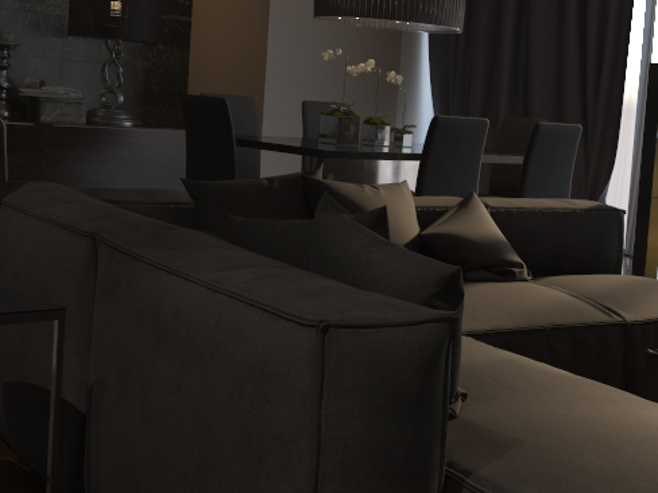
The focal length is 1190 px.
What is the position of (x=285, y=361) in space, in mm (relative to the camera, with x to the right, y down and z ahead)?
(-67, 186, 1989)

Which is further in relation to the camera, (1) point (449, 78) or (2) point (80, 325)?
(1) point (449, 78)

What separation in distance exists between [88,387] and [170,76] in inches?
262

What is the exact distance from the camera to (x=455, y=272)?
224 centimetres

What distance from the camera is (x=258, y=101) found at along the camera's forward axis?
8628 mm

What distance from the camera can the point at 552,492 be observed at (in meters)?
1.98

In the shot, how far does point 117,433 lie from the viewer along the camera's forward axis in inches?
99.4

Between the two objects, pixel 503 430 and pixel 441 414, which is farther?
pixel 503 430

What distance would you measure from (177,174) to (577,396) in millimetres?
6285

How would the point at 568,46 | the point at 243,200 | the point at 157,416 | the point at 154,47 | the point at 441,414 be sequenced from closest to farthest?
the point at 441,414
the point at 157,416
the point at 243,200
the point at 568,46
the point at 154,47

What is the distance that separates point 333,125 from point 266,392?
4.30 metres

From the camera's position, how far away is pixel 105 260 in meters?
2.74

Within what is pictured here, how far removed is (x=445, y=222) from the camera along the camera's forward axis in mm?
4027

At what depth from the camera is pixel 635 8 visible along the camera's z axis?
27.4 ft

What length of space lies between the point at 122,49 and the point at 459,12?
3.45 meters

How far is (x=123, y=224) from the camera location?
9.65ft

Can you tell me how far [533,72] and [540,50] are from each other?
169 mm

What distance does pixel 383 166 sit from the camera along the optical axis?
644 cm

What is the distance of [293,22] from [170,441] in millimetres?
6648

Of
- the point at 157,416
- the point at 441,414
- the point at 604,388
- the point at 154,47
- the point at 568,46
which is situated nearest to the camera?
the point at 441,414

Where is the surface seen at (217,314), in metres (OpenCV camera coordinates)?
(-0.19, 0.12, 2.23)

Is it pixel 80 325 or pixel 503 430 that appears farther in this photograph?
pixel 80 325

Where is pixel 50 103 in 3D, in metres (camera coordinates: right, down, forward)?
(-1.77, -0.94, 8.21)
